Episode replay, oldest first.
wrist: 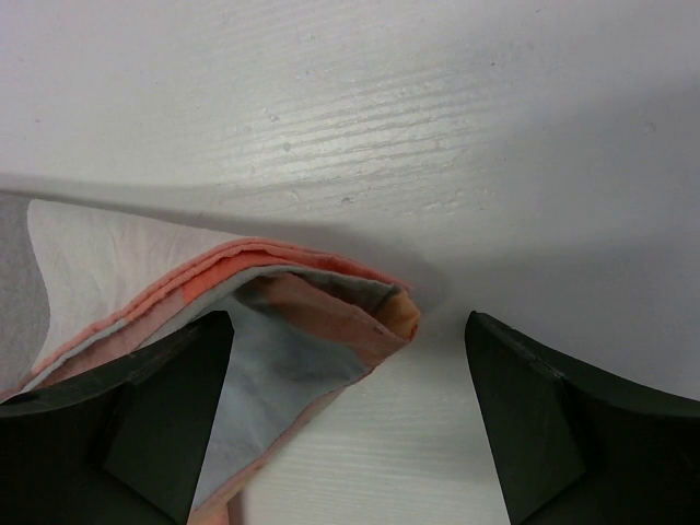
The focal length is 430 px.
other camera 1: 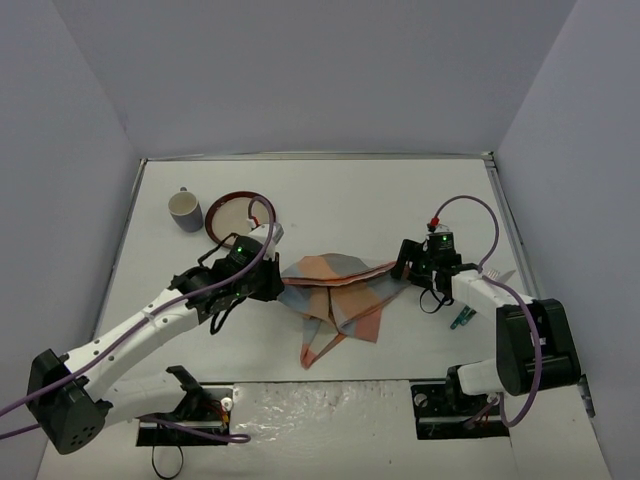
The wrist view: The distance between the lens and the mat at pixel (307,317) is 14 cm.
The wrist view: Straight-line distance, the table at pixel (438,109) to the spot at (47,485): 13 cm.
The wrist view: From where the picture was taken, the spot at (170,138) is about 17 cm away.
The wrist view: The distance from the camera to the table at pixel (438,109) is 13 cm.
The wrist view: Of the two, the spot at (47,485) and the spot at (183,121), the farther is the spot at (183,121).
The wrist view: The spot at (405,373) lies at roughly 16 cm from the camera.
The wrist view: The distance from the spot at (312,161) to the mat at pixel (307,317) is 5 cm.
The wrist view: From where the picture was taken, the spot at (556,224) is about 13 cm away.
